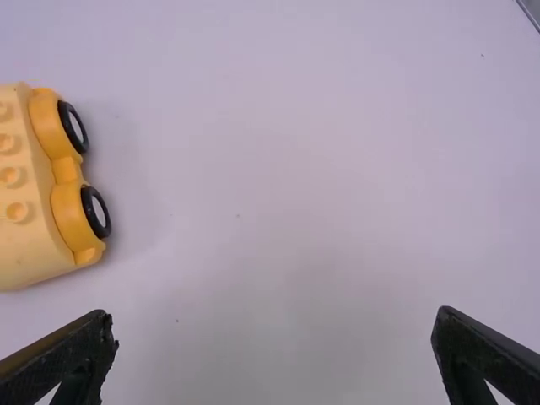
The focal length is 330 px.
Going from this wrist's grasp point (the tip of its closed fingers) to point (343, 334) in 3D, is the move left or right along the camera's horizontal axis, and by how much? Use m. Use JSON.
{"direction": "right", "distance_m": 0.038}

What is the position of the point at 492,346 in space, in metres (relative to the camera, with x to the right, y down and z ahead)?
(0.047, 0.030, 0.070)

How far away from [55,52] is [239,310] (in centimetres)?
18.3

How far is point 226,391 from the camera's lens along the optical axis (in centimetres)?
16.2

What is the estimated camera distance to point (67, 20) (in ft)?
0.65

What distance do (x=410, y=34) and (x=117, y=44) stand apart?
0.653 ft

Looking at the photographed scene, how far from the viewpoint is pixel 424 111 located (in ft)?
0.72

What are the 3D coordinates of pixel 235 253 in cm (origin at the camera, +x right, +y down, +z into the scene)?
(-1.9, 2.5, 17.9)

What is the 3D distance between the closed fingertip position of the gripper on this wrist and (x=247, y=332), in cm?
8.2

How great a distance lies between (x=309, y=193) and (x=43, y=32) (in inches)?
7.24

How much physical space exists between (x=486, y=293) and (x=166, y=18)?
259mm

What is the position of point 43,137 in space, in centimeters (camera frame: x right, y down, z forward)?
(-10.3, -3.1, 14.8)

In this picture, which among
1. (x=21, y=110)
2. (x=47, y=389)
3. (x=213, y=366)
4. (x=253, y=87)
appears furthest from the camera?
(x=253, y=87)

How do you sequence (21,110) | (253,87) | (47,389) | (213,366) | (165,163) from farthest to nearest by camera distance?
(253,87) > (165,163) > (213,366) > (21,110) > (47,389)

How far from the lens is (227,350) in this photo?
166 millimetres

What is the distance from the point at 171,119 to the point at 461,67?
0.21 meters

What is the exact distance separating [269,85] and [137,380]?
0.586 feet

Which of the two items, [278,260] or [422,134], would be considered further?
[422,134]

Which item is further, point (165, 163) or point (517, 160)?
point (517, 160)

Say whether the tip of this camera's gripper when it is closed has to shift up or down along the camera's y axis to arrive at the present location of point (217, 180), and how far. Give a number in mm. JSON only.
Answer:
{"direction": "up", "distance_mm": 49}

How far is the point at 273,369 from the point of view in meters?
0.17

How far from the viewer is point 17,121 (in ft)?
0.46

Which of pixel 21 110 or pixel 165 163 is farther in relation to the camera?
pixel 165 163

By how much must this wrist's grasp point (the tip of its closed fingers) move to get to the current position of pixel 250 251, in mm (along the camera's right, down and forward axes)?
(-12, -11, 86)

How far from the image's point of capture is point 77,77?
0.19m

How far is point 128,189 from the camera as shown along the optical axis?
179 millimetres

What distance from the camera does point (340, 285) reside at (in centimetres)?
18.3
